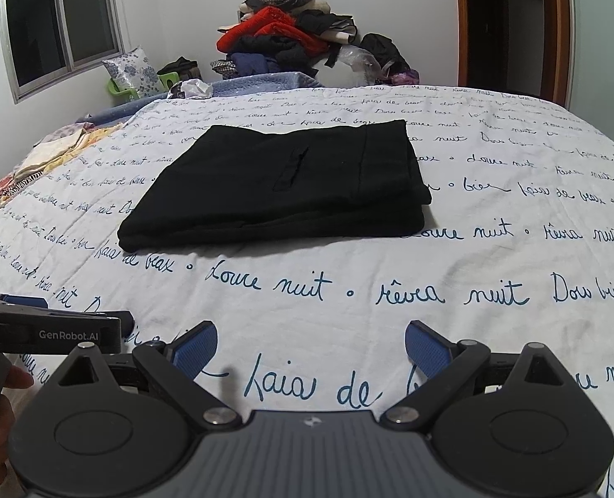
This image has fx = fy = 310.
Estimate the extra distance from the camera to the pants near [273, 185] compared with point [218, 368]. In inches, please. Digits only.
=> 4.2
Which one is less deep in the scene, point [234, 42] or the bedspread near [357, 306]?
=> bedspread near [357, 306]
If I'm looking through this camera, how far away is point [205, 172] in inches? Digits only.
=> 12.4
Farther one, point [232, 304] or point [123, 208]?
=> point [123, 208]
Tell me how far into the scene point [181, 253] sits, measured from the camera. In inches, please. Digits only.
=> 9.9
